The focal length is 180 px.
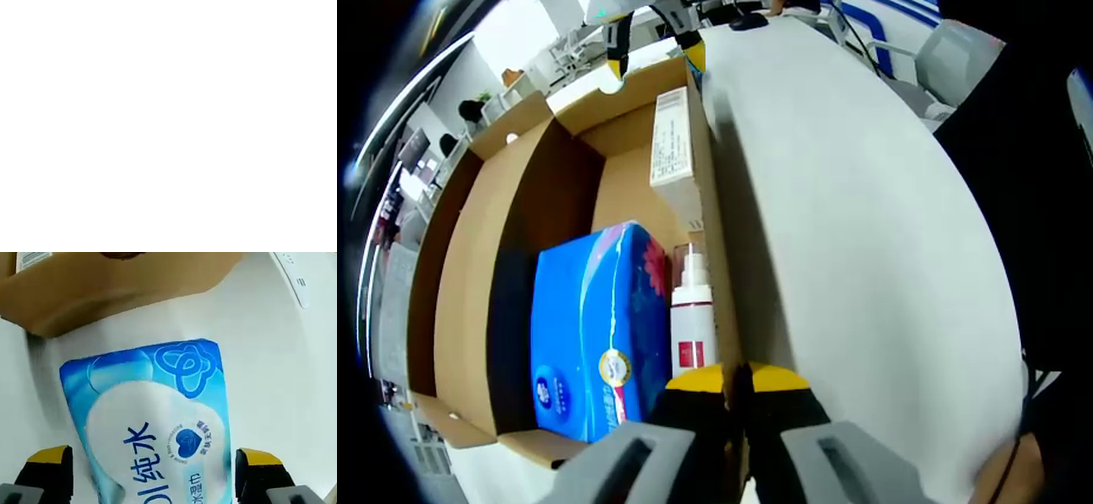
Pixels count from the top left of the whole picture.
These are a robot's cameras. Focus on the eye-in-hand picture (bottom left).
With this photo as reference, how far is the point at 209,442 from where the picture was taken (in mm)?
91

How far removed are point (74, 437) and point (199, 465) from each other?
0.111 meters

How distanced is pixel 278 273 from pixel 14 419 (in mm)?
365

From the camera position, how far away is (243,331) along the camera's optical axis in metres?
0.168

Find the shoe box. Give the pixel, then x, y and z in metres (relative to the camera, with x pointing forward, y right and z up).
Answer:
(117,275), at (0.081, -0.026, 0.055)

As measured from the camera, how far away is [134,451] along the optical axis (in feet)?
0.266

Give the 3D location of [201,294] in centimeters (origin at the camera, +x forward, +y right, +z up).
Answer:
(15.8, 3.4, 8.1)

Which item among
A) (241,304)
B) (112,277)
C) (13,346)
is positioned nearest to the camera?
(112,277)

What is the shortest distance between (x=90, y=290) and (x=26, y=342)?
100 millimetres

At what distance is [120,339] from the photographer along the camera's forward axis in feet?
0.473

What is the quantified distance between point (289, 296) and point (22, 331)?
12.71 inches

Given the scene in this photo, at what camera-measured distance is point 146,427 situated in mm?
83

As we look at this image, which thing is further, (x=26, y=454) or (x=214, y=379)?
(x=26, y=454)

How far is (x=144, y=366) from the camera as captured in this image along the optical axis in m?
0.086

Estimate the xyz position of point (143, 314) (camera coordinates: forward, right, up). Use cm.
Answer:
(14.8, -2.1, 5.5)

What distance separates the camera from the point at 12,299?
5.4 cm

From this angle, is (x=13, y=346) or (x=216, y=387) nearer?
(x=216, y=387)

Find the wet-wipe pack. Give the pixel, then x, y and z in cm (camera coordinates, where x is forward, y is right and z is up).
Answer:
[152, 434], at (8.3, -0.7, -2.7)

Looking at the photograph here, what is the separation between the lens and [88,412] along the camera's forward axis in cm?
8.0

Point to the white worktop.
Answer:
(303, 385)
